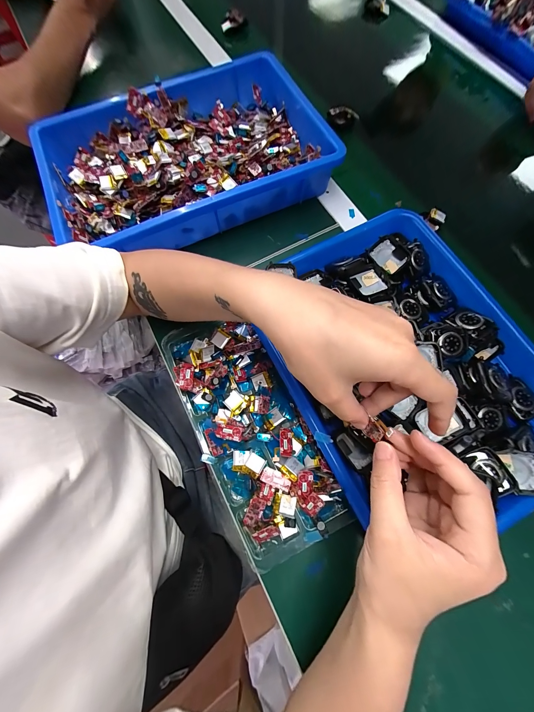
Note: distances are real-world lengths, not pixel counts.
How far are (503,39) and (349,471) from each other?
794mm

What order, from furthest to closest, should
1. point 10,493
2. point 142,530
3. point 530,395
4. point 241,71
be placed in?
point 241,71, point 530,395, point 142,530, point 10,493

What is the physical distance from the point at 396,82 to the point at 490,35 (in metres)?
0.780

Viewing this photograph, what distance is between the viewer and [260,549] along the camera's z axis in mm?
248

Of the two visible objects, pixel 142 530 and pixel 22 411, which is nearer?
pixel 22 411

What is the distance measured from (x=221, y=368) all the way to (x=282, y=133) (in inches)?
14.47

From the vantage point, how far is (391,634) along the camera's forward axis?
0.507 ft

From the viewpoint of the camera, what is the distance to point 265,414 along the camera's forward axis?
0.281 meters

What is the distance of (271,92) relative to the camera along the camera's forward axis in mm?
383

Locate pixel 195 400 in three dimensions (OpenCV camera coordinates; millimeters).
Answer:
(-80, 49, 287)

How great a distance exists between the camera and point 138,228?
0.975 feet

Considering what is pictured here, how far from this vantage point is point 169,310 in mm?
248

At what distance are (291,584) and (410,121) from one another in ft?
5.373

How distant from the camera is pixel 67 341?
9.26 inches

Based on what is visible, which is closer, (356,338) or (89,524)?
(356,338)

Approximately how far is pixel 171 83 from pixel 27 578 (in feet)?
1.931

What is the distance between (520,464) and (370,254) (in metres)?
0.251

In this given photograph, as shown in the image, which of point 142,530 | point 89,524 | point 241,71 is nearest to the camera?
point 89,524

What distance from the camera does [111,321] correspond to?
0.872ft

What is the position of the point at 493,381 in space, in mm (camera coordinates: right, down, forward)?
(222, 25, 252)

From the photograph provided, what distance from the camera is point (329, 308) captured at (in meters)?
0.149

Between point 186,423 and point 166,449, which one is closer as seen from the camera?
point 166,449

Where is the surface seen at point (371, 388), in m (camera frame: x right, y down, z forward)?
(0.080, 0.025, 0.196)
